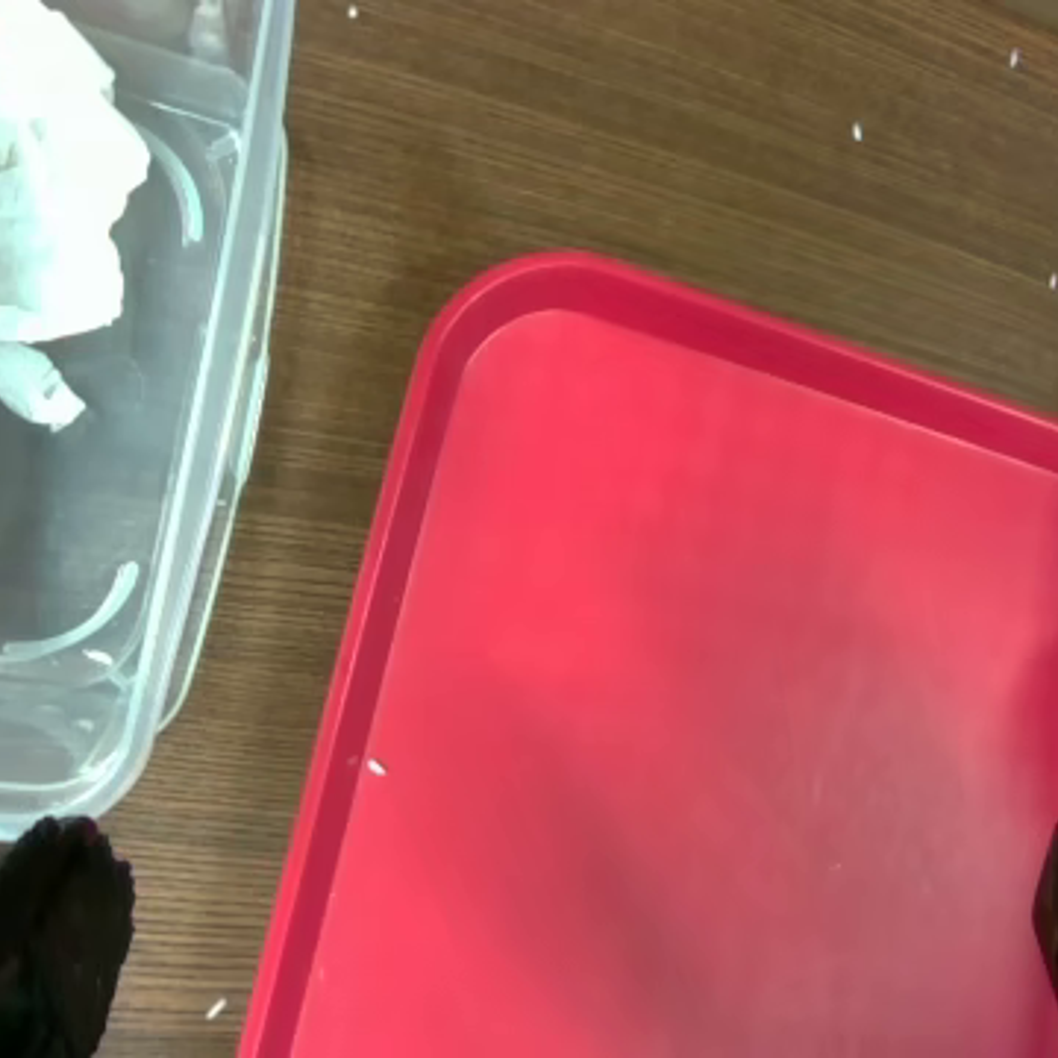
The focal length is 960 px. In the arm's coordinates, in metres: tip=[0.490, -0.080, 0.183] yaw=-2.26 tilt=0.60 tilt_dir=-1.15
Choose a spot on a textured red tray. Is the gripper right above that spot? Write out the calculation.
Textured red tray: pixel (768, 648)
Where the gripper would land: (388, 692)
Gap right in the picture ≈ 0.122 m
Gap up in the picture ≈ 0.011 m
Picture right, in the arm's axes = (cos(yaw), sin(yaw)) = (cos(-2.26), sin(-2.26)) = (-0.636, -0.772)
Picture up, in the arm's axes = (-sin(yaw), cos(yaw)) = (0.772, -0.636)
Move = gap right × picture right + gap up × picture up = 0.122 × (-0.636, -0.772) + 0.011 × (0.772, -0.636) = (-0.069, -0.101) m
New position = tip + move = (0.490, -0.080) + (-0.069, -0.101) = (0.421, -0.181) m
Length of the move = √((-0.069)² + (-0.101)²) = 0.122 m
Lined up (within 0.02 m)? 0.122 ≥ 0.02, so no
